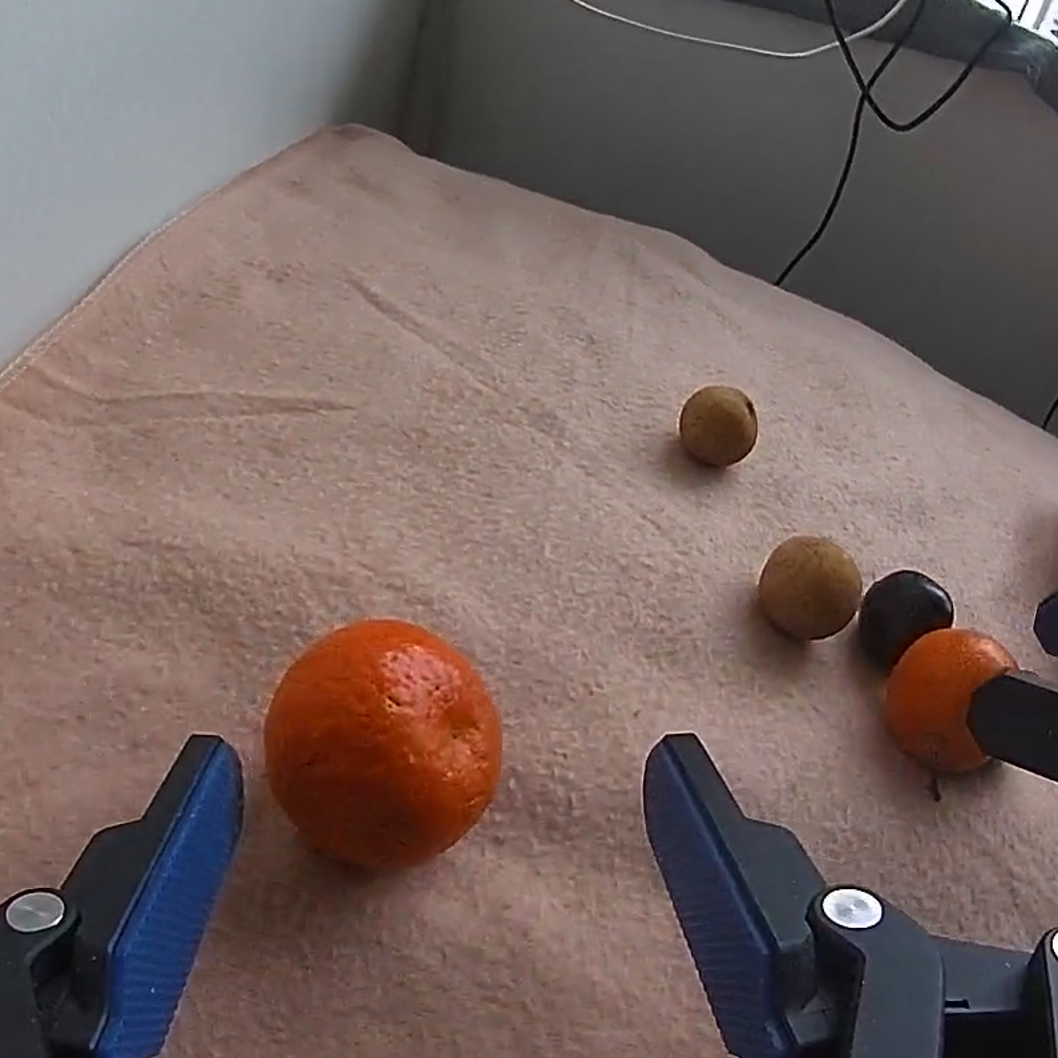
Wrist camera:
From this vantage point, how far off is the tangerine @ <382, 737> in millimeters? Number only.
117
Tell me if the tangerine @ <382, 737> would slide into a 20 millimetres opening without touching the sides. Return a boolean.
false
